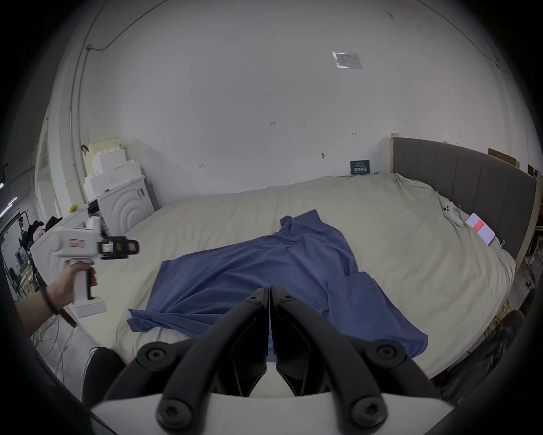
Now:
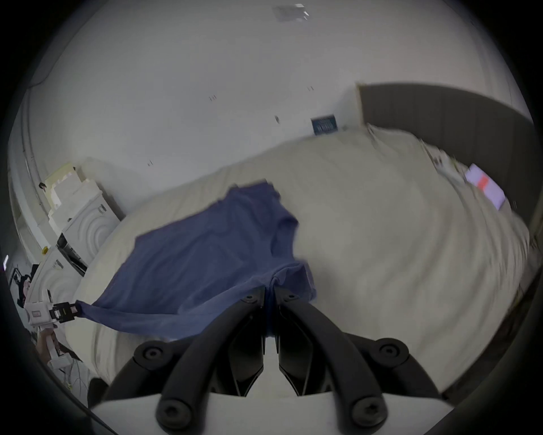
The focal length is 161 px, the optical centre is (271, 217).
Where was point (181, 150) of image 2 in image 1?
[233, 162]
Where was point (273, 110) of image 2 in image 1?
[320, 147]
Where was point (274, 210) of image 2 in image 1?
[330, 227]
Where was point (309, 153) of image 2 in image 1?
[349, 191]
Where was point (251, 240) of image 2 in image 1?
[316, 244]
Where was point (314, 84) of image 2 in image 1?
[357, 130]
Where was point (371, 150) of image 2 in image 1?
[397, 195]
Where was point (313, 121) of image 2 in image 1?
[351, 162]
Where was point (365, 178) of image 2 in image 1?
[392, 216]
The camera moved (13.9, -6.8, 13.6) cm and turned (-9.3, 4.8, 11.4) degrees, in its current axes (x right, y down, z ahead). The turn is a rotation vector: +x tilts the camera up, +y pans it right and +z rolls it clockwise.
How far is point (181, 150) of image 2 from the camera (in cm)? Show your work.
In image 1: (233, 162)
Lens distortion: too large to triangulate
Estimated depth ≈ 95.3 cm
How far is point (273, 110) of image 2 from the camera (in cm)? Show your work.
In image 1: (320, 147)
Lens distortion: too large to triangulate
Estimated depth ≈ 89.0 cm
